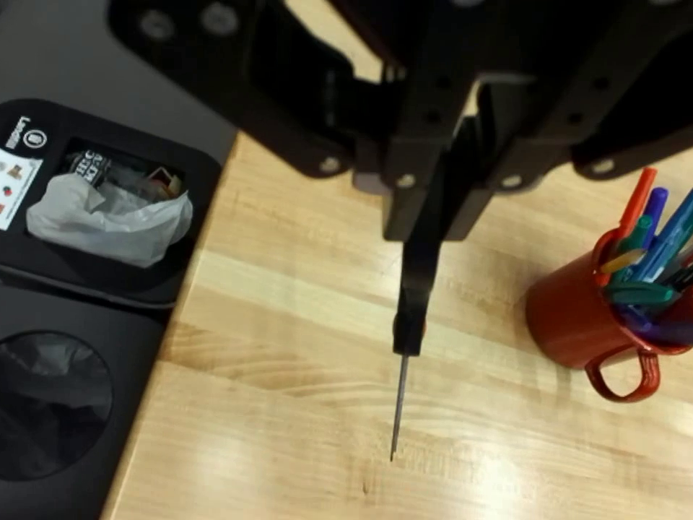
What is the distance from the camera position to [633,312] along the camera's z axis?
27.7cm

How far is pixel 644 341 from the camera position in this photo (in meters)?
0.28

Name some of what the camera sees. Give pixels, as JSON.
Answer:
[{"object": "recycling bin", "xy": [59, 310]}, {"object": "red cup", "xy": [562, 310]}, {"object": "landfill bin", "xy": [201, 195]}]

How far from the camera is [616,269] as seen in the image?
278 millimetres

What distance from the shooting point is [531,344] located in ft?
1.06
